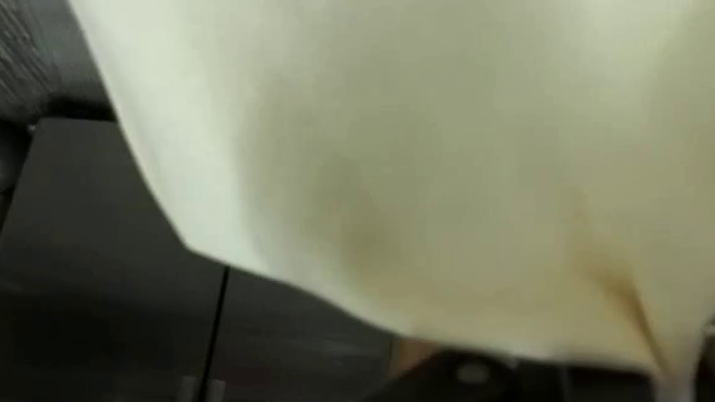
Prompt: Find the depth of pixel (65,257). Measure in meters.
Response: 2.20m

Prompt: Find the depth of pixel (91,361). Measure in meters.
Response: 2.06m

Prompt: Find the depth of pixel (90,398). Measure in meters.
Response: 2.01m

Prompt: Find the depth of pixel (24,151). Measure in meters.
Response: 2.47m

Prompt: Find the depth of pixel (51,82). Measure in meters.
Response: 2.39m

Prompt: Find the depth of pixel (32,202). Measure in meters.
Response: 2.28m

